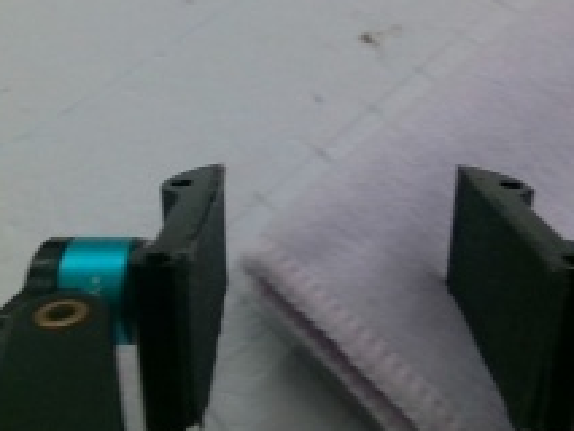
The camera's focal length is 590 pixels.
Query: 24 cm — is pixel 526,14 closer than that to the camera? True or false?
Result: True
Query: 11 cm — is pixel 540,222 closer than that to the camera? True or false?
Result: True
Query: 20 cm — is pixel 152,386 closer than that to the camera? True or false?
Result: True
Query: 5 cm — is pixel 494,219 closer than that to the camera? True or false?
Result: False
